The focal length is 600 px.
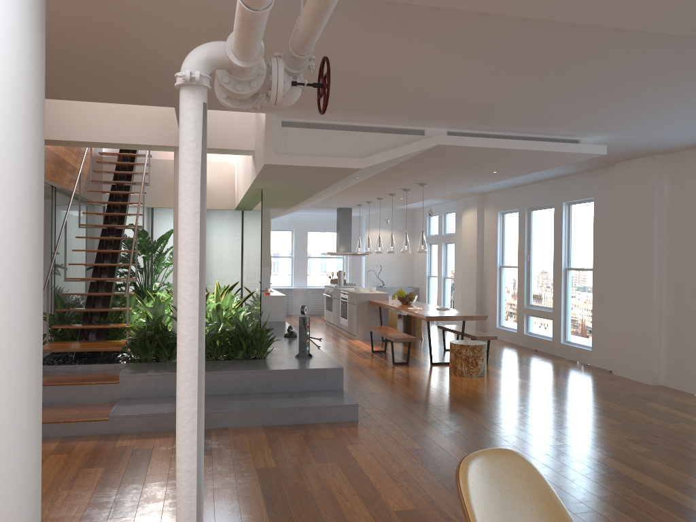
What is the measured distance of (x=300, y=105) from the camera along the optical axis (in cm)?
497

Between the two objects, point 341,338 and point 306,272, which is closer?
point 341,338

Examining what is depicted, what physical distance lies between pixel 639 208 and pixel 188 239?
652 centimetres

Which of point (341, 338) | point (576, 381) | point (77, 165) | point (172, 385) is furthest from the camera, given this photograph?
point (341, 338)

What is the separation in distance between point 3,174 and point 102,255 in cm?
583

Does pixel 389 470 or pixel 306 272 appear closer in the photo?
pixel 389 470

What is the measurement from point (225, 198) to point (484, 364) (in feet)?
17.7

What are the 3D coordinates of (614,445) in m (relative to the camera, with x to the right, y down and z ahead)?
(2.10, 1.46, 4.75)

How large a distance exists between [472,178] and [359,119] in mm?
2943

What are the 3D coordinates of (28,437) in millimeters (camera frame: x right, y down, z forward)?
(-1118, 618, 2113)

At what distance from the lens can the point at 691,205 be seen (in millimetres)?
6685

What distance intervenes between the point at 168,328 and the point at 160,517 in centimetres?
389

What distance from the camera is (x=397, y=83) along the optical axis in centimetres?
432

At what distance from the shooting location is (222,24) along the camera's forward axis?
3.26m

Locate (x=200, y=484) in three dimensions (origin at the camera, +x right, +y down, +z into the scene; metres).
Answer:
(-0.59, 0.89, 2.41)

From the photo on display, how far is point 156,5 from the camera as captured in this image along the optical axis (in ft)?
9.87

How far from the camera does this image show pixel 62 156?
23.5 feet

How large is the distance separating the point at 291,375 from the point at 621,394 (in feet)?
11.9

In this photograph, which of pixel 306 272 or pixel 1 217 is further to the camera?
pixel 306 272

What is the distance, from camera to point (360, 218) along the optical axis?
51.3 feet

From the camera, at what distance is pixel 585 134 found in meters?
5.96

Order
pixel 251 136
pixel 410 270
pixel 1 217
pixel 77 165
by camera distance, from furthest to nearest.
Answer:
pixel 410 270 → pixel 77 165 → pixel 251 136 → pixel 1 217

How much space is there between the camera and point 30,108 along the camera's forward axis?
2102 mm
